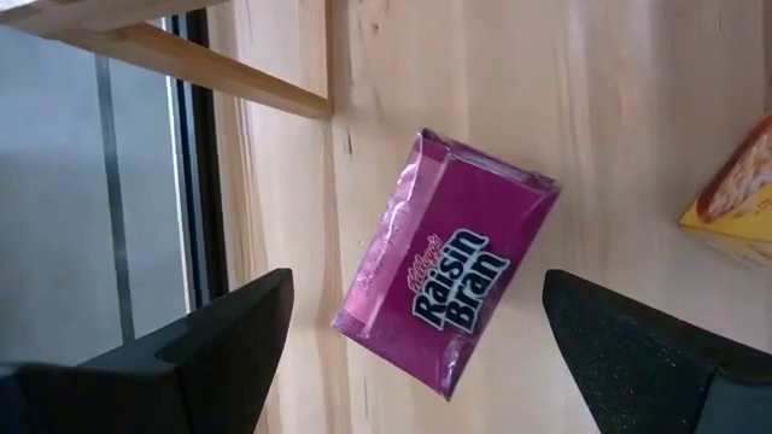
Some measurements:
How far is the yellow box seen at (727, 217) from the end effector fingertips? 14.1 centimeters
how much to move the arm left or right and up or down so it lines up with the magenta Raisin Bran box seen at (471, 204) 1.3 centimeters right, 2.2 centimeters up
What forward distance along the gripper's pointing direction separates the fingertips from the magenta Raisin Bran box seen at (471, 204)? 0.7 centimeters
